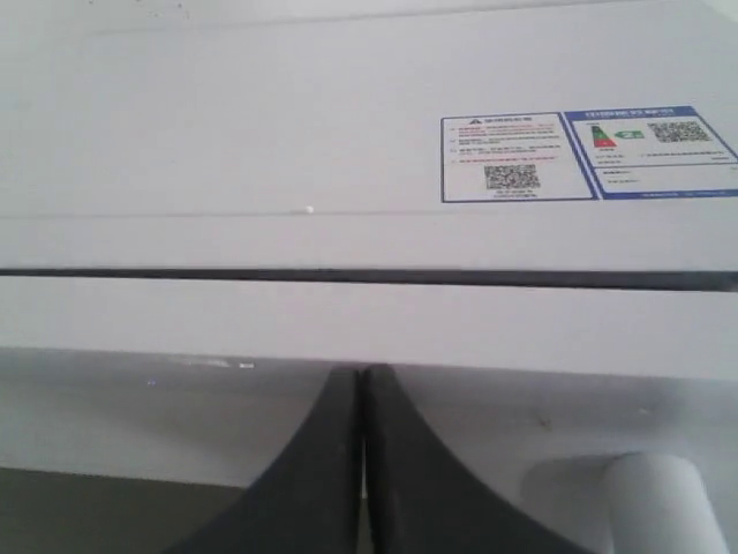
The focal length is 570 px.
### Pixel (x=461, y=526) vs pixel (x=507, y=169): is the first one farther from the camera? (Y/N)
N.

### The sticker at (x=582, y=155) vs pixel (x=546, y=85): is the first one farther from the camera? (Y/N)
N.

### Pixel (x=364, y=167) vs pixel (x=522, y=236): is the first one farther from the camera? (Y/N)
Y.

### Pixel (x=486, y=532) vs pixel (x=656, y=263): is the first one farther from the camera? (Y/N)
N.

### Any idea how far the sticker at (x=582, y=155) is from pixel (x=507, y=169) (meters)?
0.026 metres.

